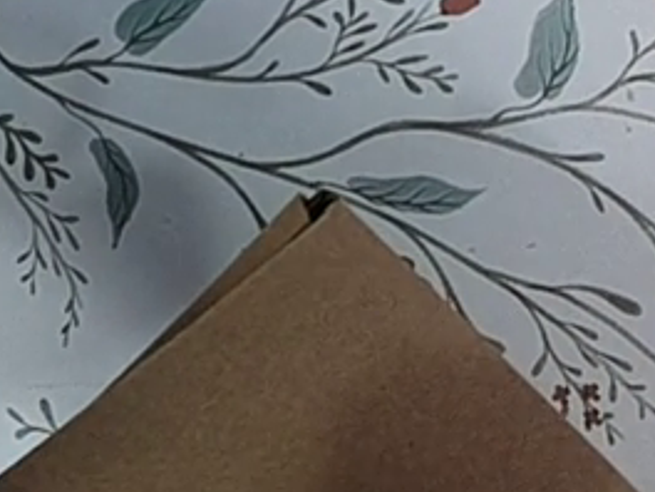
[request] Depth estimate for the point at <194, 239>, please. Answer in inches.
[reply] Maybe 7.7 in.
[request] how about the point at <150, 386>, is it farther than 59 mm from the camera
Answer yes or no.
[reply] yes
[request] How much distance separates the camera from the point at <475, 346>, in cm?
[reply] I'd estimate 11.5 cm.
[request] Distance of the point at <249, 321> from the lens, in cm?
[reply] About 11.6 cm from the camera.
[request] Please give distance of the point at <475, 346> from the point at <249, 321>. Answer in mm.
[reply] ~31 mm
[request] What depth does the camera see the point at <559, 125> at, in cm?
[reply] About 18.0 cm.
